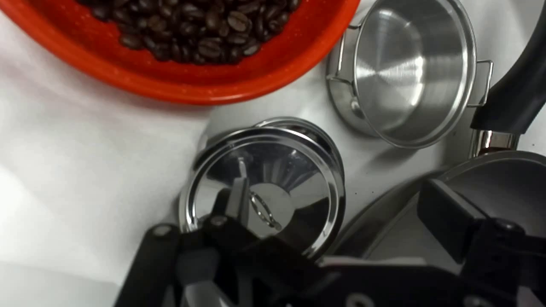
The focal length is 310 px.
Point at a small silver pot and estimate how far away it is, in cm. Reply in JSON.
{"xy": [402, 103], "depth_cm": 23.1}
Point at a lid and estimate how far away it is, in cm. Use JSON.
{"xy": [270, 154], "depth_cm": 18.5}
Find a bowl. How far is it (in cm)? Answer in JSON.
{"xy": [57, 21], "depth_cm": 11.5}
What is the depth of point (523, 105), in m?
0.20
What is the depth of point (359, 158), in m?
0.23
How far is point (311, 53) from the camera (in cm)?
14.6
